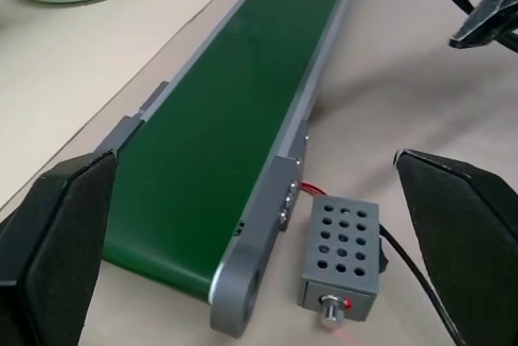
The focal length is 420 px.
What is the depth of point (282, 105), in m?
0.27
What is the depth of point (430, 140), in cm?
32.2
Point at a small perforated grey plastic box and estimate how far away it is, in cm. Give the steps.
Position in the image: (341, 269)
Edges: (306, 253), (378, 263)
Size in pixels = √((378 − 306)² + (263 − 253)²) = 73 px
Physical size ≈ 3.8 cm
Distance from the camera = focal length × physical size / size in pixels = 420 × 3.8 / 73 = 21.9 cm
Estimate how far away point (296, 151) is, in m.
0.24
